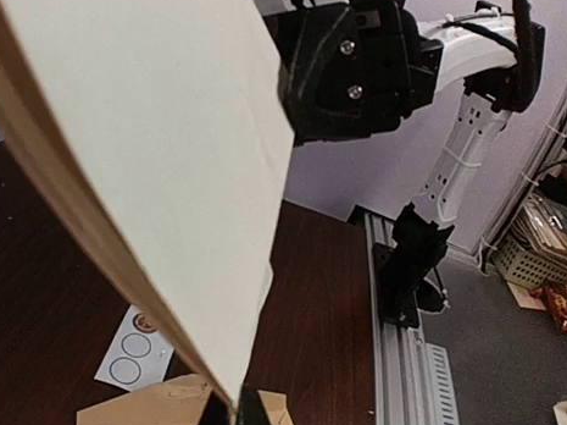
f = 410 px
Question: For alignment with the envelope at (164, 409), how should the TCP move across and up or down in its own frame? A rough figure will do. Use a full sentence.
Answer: The sideways and vertical offset from the gripper's axis to the envelope at (164, 409) is 7 centimetres left and 25 centimetres down.

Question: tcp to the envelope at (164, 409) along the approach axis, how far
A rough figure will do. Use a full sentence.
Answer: The forward distance from the fingertips along the approach axis to the envelope at (164, 409) is 17 centimetres.

